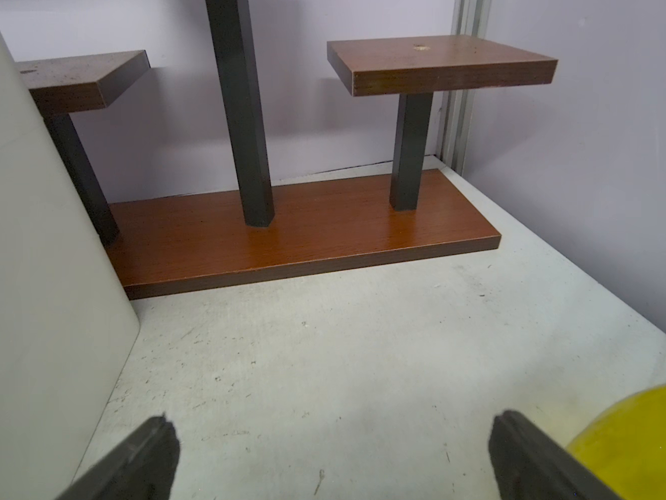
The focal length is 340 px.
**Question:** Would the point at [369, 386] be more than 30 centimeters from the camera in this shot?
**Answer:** No

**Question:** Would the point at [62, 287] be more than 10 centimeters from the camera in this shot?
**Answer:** Yes

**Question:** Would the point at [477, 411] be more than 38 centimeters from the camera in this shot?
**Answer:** No

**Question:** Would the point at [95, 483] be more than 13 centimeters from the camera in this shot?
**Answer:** No

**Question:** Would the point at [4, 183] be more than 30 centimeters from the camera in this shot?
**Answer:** No

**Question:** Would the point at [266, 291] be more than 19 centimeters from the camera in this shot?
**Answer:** Yes

